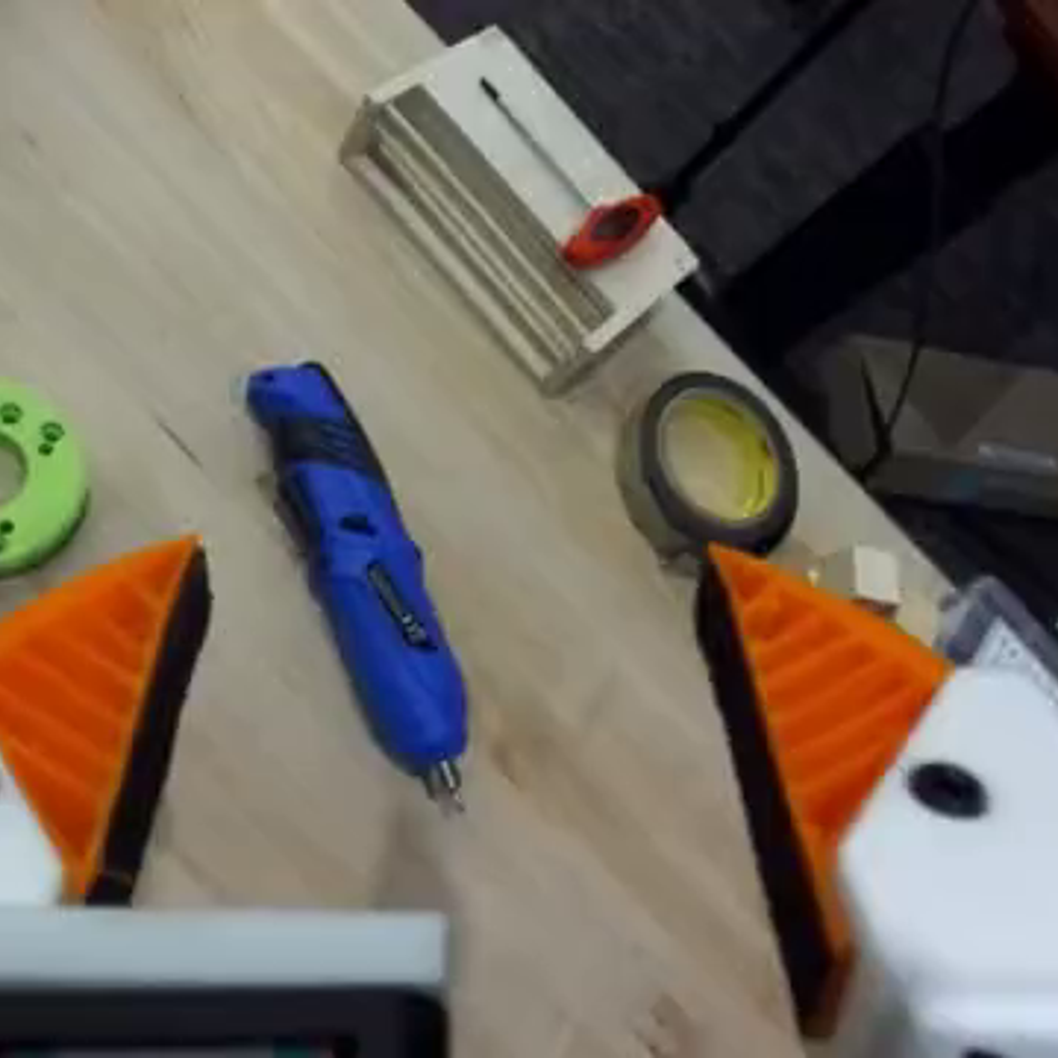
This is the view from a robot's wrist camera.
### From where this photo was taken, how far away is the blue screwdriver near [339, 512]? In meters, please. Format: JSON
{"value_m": 0.499}

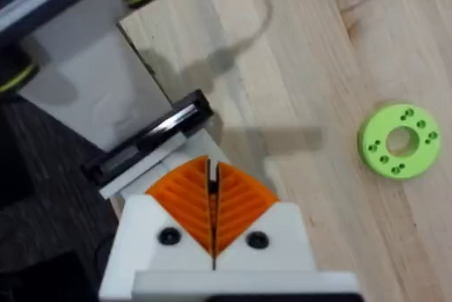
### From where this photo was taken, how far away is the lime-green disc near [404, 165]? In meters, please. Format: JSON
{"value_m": 0.379}

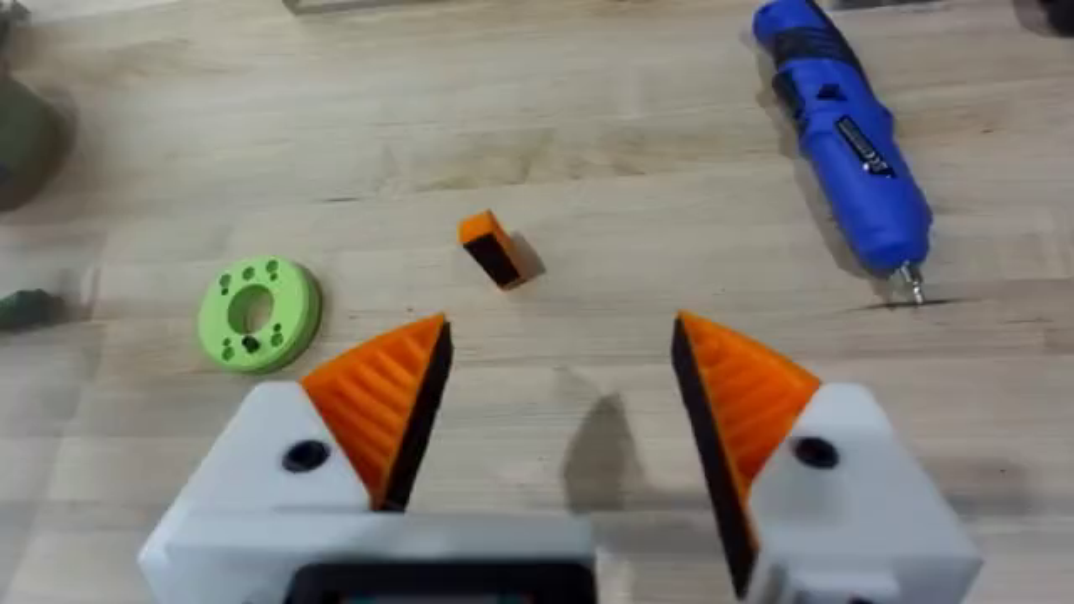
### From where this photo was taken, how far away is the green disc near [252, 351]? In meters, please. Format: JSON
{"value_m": 0.431}

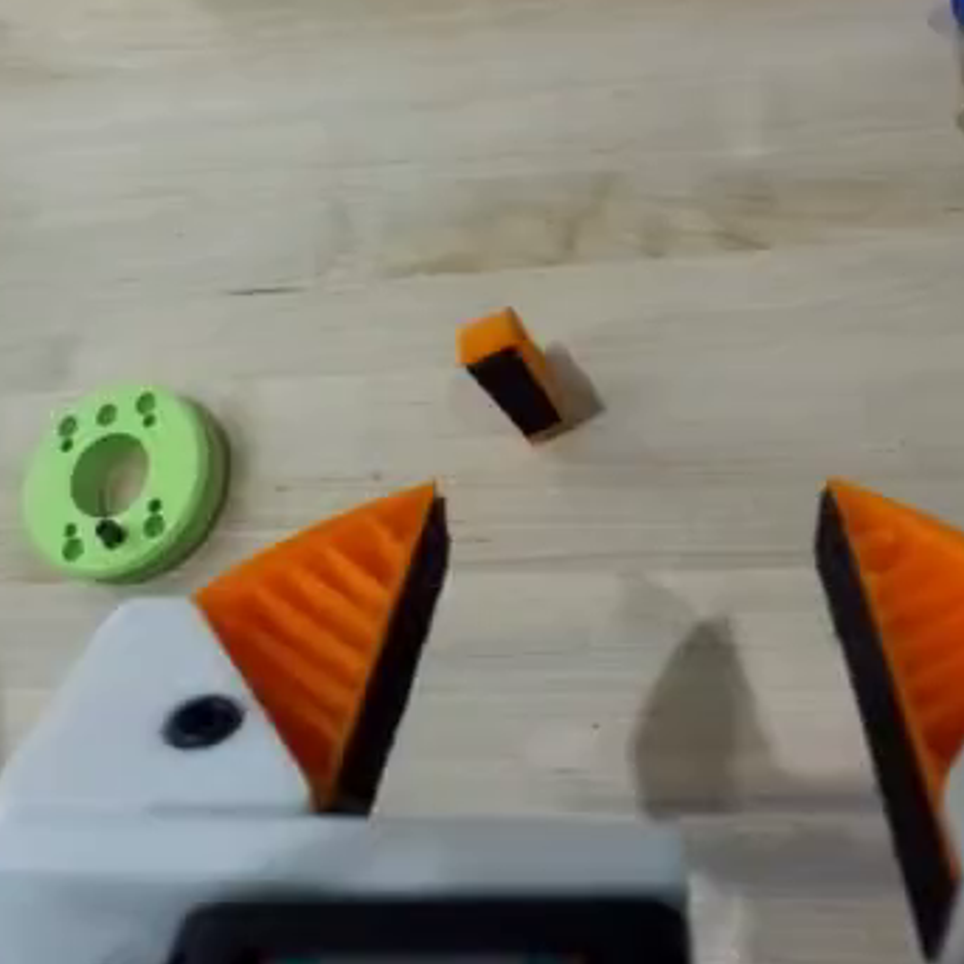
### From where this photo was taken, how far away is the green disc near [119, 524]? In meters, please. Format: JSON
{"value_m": 0.435}

